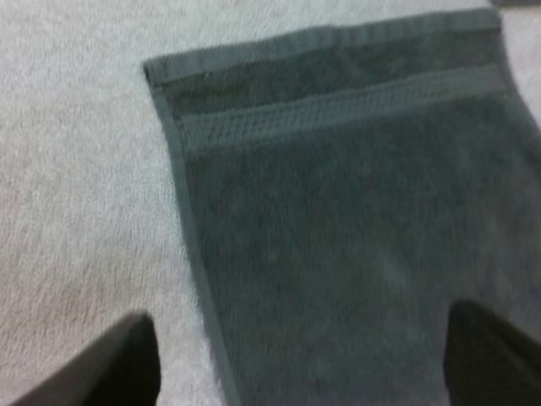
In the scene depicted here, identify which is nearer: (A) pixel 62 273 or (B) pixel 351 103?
(A) pixel 62 273

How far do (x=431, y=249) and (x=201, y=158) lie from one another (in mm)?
165

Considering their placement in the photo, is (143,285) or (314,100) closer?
(143,285)

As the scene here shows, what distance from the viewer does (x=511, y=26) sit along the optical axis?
40.8 cm

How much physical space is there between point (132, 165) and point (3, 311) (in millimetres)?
106

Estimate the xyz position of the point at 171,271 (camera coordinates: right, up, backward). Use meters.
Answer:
(-0.066, -0.035, -0.306)

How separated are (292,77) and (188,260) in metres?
0.142

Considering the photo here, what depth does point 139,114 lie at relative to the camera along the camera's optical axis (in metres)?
0.317

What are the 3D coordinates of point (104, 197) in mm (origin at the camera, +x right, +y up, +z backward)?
(-104, 9, -303)

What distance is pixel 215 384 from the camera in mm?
302

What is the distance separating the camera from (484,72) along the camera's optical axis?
1.289 ft

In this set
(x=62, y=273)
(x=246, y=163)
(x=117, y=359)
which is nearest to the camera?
(x=117, y=359)

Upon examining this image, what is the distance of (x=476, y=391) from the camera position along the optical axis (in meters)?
0.088

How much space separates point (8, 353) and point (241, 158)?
171 millimetres

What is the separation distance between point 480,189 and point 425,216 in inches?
1.99

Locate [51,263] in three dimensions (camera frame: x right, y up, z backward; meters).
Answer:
(-0.129, -0.029, -0.290)

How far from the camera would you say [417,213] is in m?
0.353

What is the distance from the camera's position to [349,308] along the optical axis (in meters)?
0.328

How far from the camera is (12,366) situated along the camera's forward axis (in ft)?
0.905

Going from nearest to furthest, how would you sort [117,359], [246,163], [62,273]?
[117,359] → [62,273] → [246,163]

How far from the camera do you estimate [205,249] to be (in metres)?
0.313
